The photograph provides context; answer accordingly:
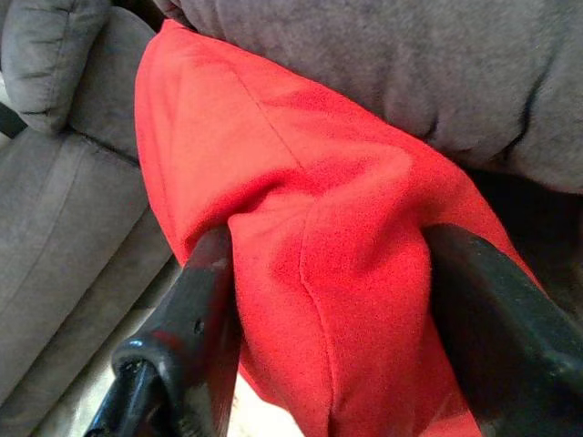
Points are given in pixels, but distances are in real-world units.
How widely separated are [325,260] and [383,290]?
0.043 feet

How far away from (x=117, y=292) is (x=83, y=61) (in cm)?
49.9

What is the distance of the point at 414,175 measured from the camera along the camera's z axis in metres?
0.08

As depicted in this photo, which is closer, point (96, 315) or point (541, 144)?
point (541, 144)

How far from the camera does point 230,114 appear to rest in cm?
12.0

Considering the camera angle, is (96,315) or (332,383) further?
(96,315)

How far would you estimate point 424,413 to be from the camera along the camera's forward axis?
73 millimetres

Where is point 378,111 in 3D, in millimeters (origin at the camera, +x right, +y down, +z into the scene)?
(33, -37, 132)

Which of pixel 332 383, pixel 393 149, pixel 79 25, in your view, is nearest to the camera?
pixel 332 383

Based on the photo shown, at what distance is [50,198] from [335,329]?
73.4 centimetres

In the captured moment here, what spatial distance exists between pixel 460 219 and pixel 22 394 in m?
1.11

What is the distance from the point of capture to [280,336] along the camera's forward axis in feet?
0.21

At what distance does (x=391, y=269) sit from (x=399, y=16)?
7.8cm

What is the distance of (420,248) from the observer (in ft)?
0.26

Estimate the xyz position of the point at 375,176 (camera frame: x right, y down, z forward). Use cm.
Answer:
(2.0, -0.8, 8.1)

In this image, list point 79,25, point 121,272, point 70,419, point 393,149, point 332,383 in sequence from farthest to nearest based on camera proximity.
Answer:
point 70,419, point 121,272, point 79,25, point 393,149, point 332,383

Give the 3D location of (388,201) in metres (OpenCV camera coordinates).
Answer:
(0.021, -0.003, 0.075)

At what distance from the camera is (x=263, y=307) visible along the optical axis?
2.62 inches

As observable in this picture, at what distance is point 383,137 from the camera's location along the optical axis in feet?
0.33

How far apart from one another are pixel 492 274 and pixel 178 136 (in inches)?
4.49

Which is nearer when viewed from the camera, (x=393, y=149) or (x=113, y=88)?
(x=393, y=149)

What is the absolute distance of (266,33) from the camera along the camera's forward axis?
155 millimetres

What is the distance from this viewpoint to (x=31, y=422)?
3.043 ft
